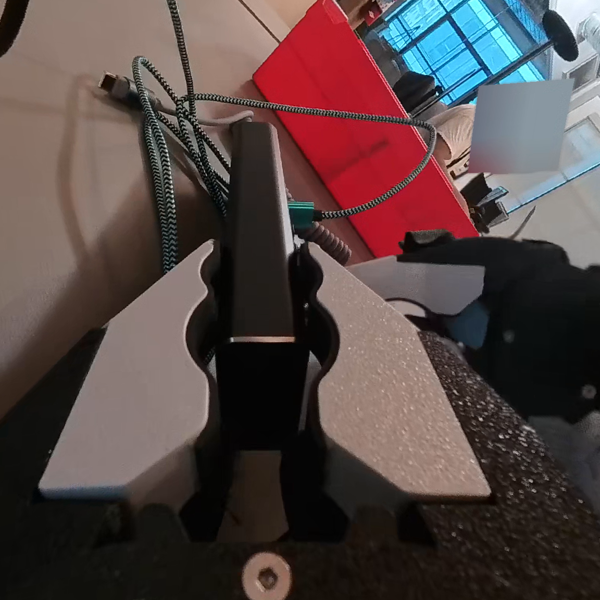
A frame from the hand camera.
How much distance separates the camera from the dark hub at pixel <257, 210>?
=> 149 millimeters.
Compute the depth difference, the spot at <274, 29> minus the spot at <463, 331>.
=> 456 millimeters more distance.
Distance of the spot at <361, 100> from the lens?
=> 405 millimeters or so.
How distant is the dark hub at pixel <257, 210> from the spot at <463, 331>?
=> Looks like 133 millimeters.
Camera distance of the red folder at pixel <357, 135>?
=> That's 423 millimeters.
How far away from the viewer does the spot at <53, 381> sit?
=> Roughly 76 millimeters.
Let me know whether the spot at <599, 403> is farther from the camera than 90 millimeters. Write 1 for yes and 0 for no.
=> 1
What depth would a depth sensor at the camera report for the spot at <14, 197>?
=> 125 millimeters from the camera.
